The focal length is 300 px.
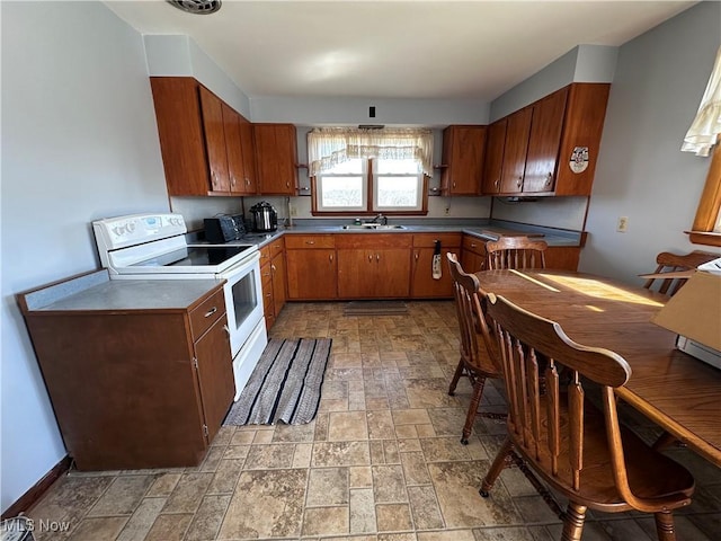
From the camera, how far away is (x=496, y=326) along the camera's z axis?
1.04m

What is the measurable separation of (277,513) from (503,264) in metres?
2.08

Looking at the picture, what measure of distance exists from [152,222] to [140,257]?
10.6 inches

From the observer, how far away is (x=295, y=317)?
330cm

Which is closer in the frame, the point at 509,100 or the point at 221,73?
the point at 221,73

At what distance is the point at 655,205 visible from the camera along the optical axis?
6.49ft

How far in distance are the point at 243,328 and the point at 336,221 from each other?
227 cm

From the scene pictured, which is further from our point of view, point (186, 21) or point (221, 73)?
point (221, 73)

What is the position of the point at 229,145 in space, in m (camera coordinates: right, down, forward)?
(-1.20, -1.14, 2.73)

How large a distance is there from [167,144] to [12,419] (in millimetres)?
1850

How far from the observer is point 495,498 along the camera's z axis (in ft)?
4.27

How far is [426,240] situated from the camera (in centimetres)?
354

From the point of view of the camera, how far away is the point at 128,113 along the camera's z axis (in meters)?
1.92

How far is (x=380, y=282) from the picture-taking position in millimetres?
3633

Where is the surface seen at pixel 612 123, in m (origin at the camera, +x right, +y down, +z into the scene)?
(1.94, -1.13, 2.30)

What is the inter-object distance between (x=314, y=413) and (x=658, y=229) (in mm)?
2519

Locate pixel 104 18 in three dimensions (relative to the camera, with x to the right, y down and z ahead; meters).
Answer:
(-1.48, -1.45, 1.72)

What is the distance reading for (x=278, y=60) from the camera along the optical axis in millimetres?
2443

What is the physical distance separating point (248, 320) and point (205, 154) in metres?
1.33

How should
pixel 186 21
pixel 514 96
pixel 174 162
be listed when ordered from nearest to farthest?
pixel 186 21 < pixel 174 162 < pixel 514 96

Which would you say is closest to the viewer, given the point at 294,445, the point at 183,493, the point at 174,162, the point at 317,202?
the point at 183,493

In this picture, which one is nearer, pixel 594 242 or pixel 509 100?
pixel 594 242

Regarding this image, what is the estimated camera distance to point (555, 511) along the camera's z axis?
1014 mm
